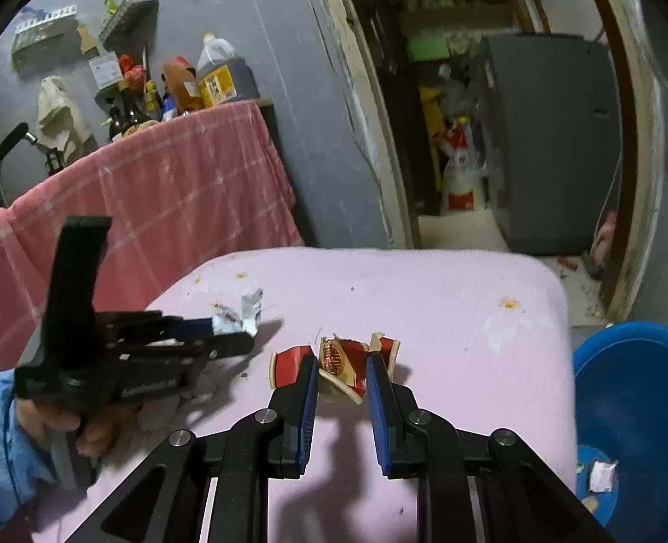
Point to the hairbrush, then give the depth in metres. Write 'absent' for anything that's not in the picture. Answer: absent
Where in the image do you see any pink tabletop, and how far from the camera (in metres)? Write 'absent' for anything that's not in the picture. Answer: (456,305), 0.186 m
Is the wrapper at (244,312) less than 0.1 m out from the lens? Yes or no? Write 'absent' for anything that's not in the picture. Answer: no
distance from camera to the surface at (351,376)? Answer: 0.120 m
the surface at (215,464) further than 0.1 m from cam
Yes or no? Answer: no
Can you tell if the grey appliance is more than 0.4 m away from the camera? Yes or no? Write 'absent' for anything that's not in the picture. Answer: yes
